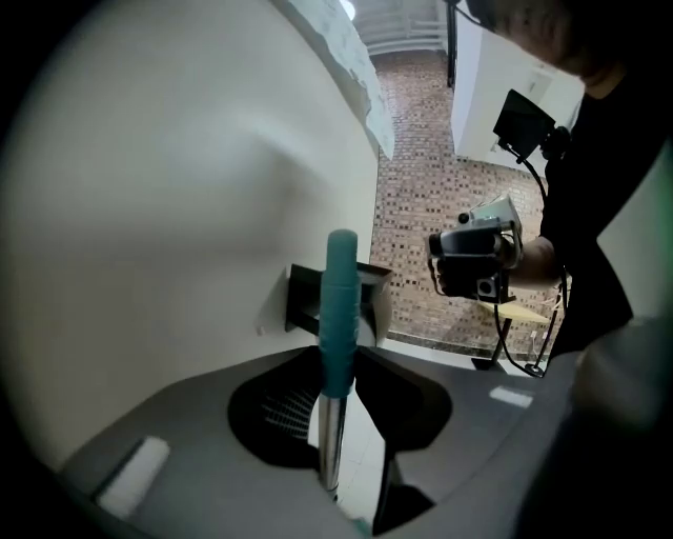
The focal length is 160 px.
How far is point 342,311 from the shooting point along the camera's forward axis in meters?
0.092

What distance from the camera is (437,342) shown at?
5.693ft

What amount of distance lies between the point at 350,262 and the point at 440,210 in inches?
83.28

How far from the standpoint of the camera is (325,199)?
0.232m

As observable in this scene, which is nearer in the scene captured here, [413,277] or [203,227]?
[203,227]

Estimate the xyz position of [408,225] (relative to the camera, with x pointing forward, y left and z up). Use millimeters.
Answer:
(1835, -888, 530)

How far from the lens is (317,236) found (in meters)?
0.228

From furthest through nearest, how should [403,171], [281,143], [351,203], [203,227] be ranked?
[403,171]
[351,203]
[281,143]
[203,227]

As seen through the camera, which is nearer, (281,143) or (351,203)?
(281,143)

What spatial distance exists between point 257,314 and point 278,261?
0.197 ft

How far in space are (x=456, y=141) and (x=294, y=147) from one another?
2384mm

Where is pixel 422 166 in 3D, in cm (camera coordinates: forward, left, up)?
(168.7, -109.5, 130.9)

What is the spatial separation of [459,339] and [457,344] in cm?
8.0

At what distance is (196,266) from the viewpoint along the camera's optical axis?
0.092 m

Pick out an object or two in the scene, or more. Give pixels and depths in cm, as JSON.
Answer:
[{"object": "mop handle", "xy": [339, 300], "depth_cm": 9.2}]

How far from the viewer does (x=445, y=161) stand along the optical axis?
1.553 meters

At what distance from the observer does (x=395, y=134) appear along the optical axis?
5.819ft

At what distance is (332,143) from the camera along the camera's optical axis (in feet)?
0.735
